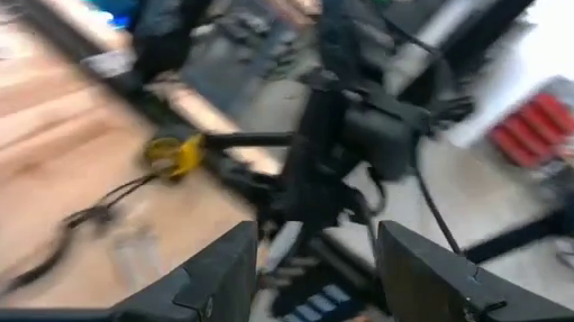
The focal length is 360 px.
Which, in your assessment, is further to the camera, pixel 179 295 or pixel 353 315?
pixel 353 315

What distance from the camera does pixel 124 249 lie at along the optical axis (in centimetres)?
45.6

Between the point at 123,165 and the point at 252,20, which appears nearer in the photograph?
the point at 123,165

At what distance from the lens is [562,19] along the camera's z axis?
416.0 cm

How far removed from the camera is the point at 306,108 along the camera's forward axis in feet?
1.23

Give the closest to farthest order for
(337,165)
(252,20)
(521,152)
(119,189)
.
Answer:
(337,165) < (119,189) < (252,20) < (521,152)

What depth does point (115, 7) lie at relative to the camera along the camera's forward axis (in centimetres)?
192.1

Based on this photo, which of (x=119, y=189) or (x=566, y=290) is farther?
(x=566, y=290)

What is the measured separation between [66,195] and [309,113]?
0.33 m

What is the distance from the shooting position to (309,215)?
14.92 inches

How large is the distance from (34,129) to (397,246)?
55.2 cm

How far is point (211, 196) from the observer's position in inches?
24.42

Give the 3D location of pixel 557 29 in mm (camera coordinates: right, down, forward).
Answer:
(3139, -1522, 4210)

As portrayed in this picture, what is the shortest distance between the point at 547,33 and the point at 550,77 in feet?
1.76

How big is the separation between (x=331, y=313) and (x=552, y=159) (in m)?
5.39

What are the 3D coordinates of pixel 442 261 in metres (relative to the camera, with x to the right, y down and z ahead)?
(0.033, 0.022, 0.076)

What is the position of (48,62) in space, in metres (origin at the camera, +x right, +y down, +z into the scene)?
(-0.388, -0.161, 0.595)

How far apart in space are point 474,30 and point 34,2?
719mm

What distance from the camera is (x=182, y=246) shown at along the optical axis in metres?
0.51

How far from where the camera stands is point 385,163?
0.33m

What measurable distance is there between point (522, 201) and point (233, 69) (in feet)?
15.62

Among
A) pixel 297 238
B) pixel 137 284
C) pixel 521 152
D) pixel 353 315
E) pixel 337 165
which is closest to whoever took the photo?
pixel 337 165

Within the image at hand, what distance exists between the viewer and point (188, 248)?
517 mm
